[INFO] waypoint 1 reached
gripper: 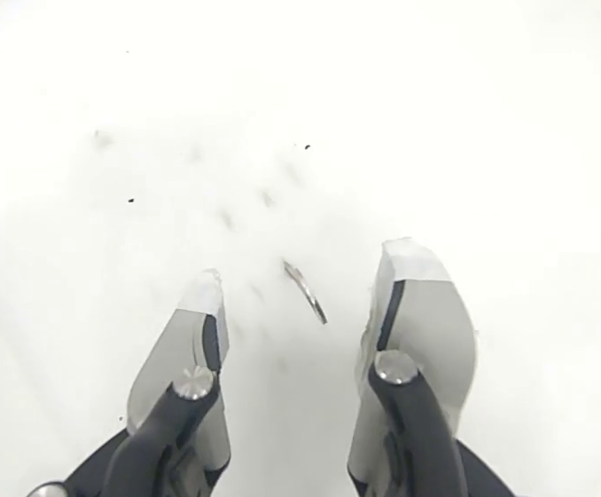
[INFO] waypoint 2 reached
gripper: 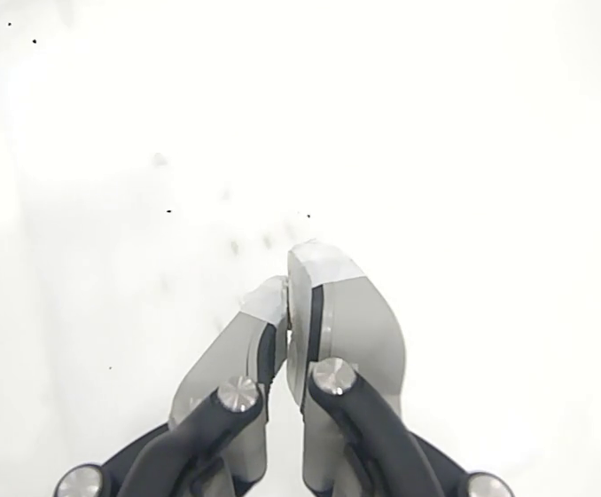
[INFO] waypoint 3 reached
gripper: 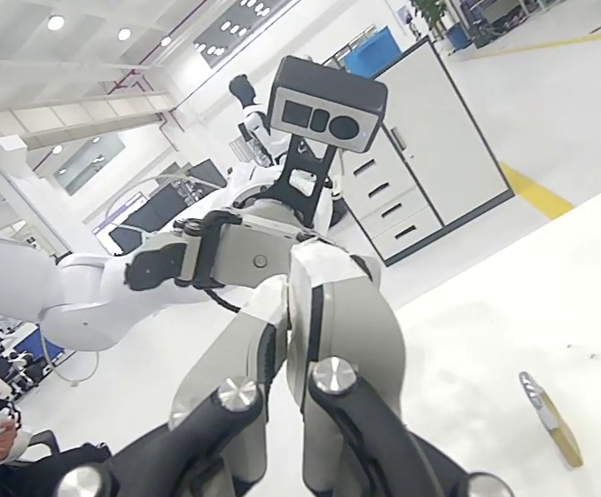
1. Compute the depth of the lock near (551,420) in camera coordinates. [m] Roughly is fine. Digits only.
0.27
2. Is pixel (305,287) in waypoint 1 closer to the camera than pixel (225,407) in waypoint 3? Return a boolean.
false
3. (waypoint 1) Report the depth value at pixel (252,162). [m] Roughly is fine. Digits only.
0.16
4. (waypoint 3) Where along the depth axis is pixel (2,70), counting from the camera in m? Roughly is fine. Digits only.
4.49
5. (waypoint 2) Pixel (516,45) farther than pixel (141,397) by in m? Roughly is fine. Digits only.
0.10
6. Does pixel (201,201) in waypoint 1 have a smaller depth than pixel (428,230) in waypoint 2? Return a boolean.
true
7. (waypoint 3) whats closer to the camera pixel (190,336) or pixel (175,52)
pixel (190,336)
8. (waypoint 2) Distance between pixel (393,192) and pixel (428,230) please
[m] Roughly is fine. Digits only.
0.03
